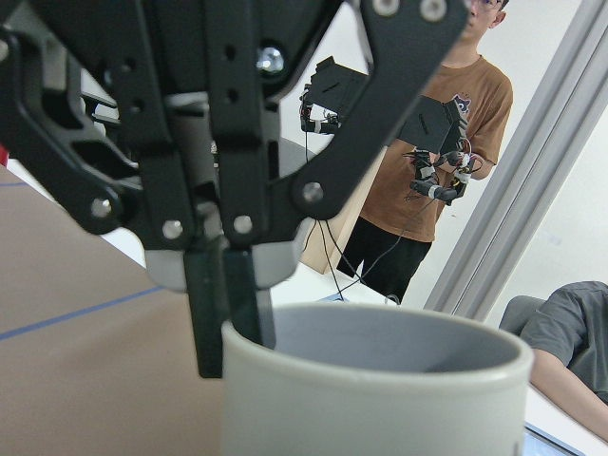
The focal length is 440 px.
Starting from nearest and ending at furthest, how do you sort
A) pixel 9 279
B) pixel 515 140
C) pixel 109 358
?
pixel 515 140
pixel 109 358
pixel 9 279

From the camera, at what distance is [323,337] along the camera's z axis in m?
0.163

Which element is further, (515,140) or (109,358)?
(109,358)

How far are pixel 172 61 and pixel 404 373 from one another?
0.129 meters

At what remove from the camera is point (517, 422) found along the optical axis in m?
0.094

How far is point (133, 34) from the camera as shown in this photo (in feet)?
0.333

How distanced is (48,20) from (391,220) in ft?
4.889

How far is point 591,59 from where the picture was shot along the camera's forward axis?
15.38 inches

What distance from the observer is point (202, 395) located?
518mm

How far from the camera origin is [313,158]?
103 mm

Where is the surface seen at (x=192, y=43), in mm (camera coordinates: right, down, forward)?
(-27, -43, 103)

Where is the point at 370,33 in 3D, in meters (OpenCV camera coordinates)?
(0.014, -0.041, 0.092)

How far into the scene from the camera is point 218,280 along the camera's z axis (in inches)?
4.62

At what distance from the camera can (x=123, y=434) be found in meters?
0.431

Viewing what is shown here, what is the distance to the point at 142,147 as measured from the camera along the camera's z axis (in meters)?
0.109

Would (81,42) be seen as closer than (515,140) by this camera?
Yes

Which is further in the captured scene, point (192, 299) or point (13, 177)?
point (13, 177)

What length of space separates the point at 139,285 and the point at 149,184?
622mm

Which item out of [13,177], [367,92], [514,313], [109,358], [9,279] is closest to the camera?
[367,92]

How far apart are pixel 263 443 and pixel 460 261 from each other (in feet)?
1.363

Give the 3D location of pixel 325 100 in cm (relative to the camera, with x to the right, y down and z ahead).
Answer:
(5.5, -34.5, 119.9)

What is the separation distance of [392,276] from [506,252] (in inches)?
46.11
